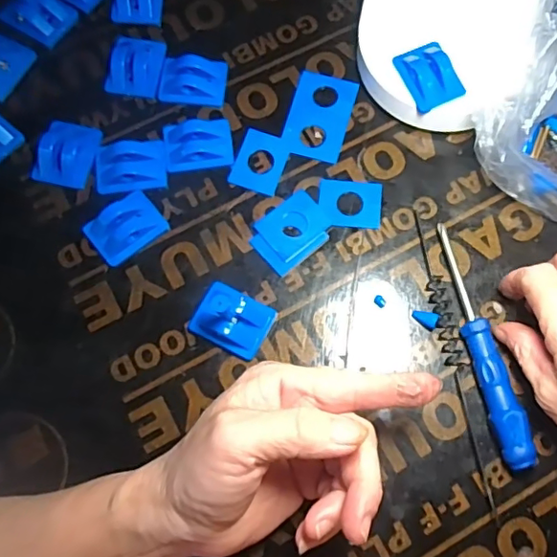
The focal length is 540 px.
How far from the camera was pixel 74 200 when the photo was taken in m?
0.37

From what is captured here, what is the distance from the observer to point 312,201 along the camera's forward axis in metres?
0.36

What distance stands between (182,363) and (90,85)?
0.678ft

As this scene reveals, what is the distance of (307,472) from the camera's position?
0.910 feet

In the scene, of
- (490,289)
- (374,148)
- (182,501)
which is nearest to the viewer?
(182,501)

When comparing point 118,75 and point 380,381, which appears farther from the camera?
point 118,75

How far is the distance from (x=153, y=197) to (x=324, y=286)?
0.13 metres

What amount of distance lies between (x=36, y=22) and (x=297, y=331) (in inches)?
11.09

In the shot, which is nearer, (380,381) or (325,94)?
(380,381)

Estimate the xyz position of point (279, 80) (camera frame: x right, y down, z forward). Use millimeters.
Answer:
(3, -138, 388)

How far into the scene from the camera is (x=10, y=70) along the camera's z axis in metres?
0.40

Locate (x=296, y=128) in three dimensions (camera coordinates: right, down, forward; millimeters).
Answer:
(14, -102, 374)

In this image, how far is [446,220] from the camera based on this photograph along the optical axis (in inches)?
13.67

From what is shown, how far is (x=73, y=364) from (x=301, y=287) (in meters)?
0.14

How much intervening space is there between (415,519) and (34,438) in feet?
0.74

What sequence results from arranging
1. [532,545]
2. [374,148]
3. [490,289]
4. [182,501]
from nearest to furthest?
[182,501] → [532,545] → [490,289] → [374,148]

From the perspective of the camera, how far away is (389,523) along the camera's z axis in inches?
11.74

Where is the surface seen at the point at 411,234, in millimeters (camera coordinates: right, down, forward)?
(87, -28, 346)

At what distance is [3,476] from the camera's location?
32.4cm

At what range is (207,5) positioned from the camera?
41.2 cm

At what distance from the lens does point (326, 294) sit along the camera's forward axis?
0.34m

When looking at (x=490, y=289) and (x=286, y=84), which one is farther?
(x=286, y=84)

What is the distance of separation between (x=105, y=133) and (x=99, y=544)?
26.0 cm
